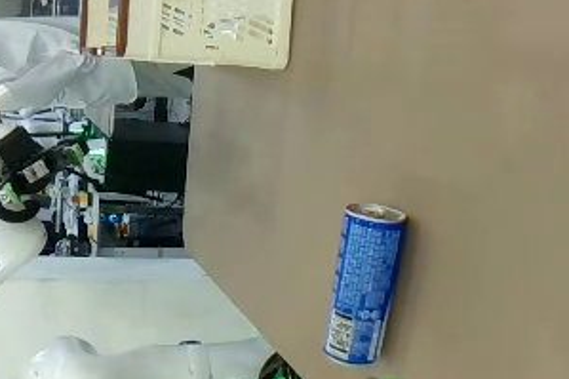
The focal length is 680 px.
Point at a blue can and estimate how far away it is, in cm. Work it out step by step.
Pixel: (375, 231)
Opposite edges: (334, 279), (394, 291)
Size in the image = √((394 − 334)² + (291 − 279)²) = 61 px
Physical size ≈ 5.2 cm
Depth = focal length × physical size / size in the image = 680 × 5.2 / 61 = 58.0 cm
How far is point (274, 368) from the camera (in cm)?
105.0
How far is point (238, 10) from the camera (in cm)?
75.7
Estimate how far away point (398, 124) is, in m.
0.572
